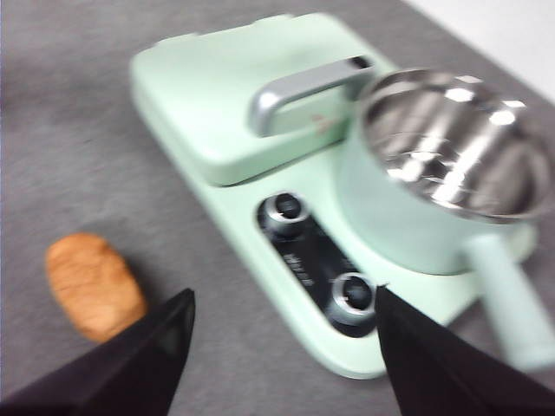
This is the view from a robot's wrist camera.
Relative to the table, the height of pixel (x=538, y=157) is 13.3cm.
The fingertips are 20.8cm off the table.
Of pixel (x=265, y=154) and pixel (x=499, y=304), pixel (x=265, y=154) is lower.
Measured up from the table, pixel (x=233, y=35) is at 8.7cm.
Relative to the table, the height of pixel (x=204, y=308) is 0.0cm.
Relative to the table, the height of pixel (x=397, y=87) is 13.3cm.
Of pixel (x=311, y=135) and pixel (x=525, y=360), pixel (x=525, y=360) is higher.
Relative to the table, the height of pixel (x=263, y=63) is 8.9cm.
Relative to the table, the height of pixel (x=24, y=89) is 0.0cm.
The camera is 32.4cm above the table.
